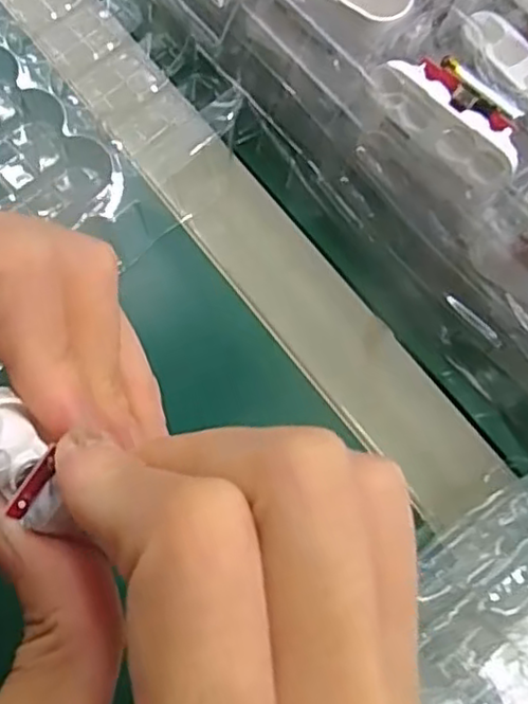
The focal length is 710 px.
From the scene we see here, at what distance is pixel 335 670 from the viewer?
0.344 feet

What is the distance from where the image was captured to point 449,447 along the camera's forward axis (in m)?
0.304

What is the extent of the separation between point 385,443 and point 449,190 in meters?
0.106

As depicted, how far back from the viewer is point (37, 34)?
0.310m

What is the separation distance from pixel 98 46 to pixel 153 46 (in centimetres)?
2.9

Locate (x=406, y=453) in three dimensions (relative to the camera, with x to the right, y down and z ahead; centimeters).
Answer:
(5.6, 3.9, 30.7)

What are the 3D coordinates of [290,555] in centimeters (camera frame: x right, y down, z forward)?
(0.3, 2.7, 10.5)

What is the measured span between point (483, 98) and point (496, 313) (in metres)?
0.084

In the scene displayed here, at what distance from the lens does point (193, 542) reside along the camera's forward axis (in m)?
0.098

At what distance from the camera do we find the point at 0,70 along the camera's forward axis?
0.308 m

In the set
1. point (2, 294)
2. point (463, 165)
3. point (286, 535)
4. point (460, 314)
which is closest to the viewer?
point (286, 535)

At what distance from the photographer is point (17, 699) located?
5.02 inches

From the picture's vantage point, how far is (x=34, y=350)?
13.6cm

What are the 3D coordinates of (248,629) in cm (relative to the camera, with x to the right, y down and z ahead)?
(-0.3, 3.5, 9.9)

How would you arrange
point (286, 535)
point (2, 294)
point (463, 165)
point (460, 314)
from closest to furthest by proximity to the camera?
point (286, 535), point (2, 294), point (463, 165), point (460, 314)

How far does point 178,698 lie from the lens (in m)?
0.095

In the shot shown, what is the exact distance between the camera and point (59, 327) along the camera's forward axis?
14.3cm

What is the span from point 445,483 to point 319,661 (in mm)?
210

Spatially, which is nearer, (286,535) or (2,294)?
(286,535)

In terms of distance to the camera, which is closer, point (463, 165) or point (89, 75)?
point (463, 165)

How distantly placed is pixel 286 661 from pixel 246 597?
0.012 meters
